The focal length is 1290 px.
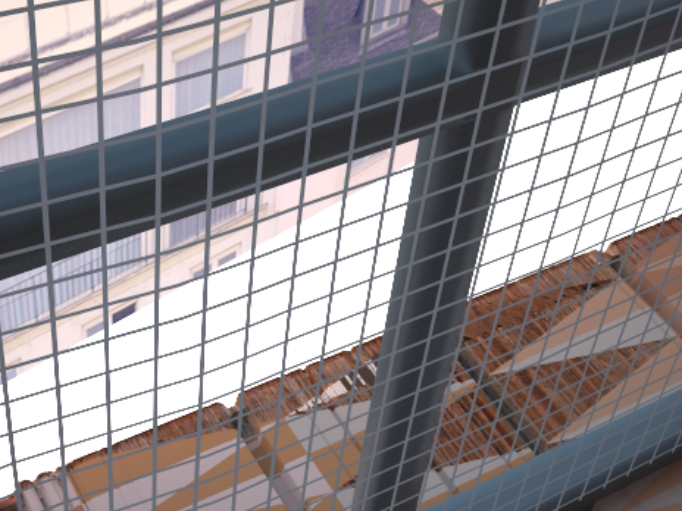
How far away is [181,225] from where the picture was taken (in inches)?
255

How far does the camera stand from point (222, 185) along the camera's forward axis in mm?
482

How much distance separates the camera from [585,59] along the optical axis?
55 centimetres

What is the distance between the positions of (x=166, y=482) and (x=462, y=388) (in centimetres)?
23

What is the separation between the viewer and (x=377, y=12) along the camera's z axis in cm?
651

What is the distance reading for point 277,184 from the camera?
1.64 feet

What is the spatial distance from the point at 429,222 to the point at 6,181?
209mm

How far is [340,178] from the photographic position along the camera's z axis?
23.8 feet

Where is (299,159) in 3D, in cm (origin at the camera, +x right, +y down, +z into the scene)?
(-2, -4, 50)

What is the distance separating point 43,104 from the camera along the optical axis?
5.29 m

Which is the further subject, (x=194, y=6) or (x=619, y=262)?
(x=194, y=6)

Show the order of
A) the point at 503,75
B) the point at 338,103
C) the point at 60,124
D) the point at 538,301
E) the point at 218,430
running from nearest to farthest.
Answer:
the point at 338,103, the point at 503,75, the point at 218,430, the point at 538,301, the point at 60,124

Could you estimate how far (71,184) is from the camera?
45 cm

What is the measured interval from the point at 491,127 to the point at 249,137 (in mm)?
122

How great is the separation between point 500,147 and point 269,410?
408 millimetres

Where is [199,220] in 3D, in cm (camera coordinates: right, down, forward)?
(-72, -18, 656)

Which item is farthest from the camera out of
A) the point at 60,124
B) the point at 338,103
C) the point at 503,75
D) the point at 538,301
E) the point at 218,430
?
the point at 60,124

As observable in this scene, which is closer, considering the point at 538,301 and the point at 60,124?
the point at 538,301

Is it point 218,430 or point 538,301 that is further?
point 538,301

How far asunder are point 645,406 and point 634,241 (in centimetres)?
19

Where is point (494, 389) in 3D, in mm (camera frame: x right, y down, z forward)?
(111, 97, 963)

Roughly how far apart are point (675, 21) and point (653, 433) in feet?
1.48

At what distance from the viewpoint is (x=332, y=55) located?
6476 millimetres
